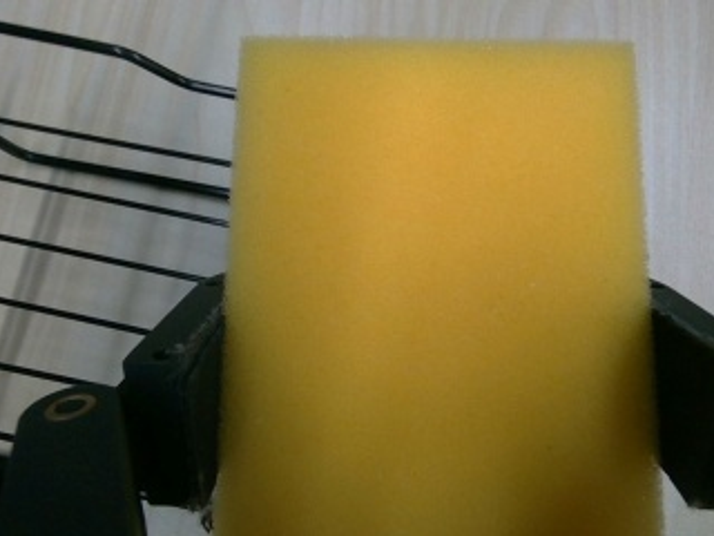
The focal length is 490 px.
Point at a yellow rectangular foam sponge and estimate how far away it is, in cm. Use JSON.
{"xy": [438, 403], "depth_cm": 7.3}
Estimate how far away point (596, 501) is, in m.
0.073
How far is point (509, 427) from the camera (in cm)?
7.3
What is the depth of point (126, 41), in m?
0.186
